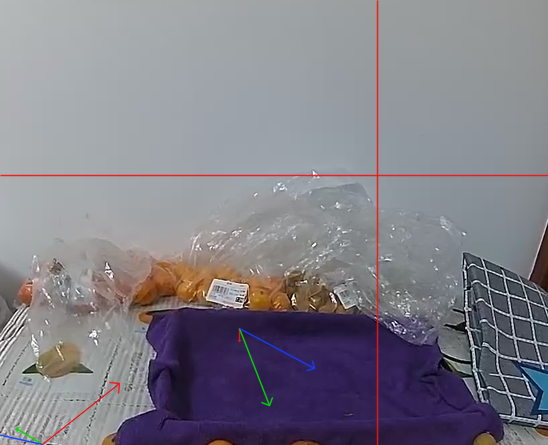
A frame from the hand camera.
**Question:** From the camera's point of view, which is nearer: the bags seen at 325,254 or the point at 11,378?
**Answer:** point at 11,378

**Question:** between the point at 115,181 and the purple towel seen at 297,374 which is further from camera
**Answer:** point at 115,181

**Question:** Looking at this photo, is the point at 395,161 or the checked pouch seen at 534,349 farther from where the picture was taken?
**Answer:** point at 395,161

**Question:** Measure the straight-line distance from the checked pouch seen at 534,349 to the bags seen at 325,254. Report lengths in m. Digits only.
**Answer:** 0.35

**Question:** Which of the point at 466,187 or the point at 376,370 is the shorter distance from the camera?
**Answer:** point at 376,370

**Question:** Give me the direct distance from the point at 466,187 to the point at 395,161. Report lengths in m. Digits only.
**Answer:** 0.15

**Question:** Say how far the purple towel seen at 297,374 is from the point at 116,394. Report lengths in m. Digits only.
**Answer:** 0.21

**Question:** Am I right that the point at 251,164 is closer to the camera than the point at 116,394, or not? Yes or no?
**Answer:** No

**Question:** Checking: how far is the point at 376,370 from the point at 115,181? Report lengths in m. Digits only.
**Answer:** 0.48

